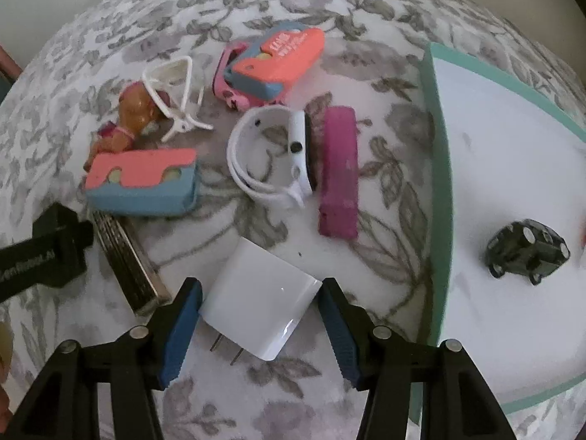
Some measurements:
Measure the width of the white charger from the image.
40 mm
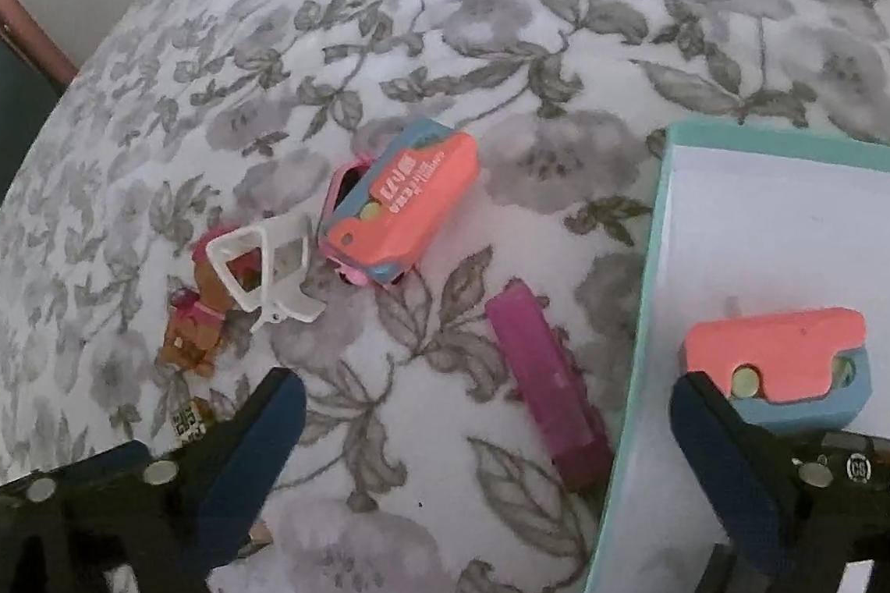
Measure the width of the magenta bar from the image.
24 mm
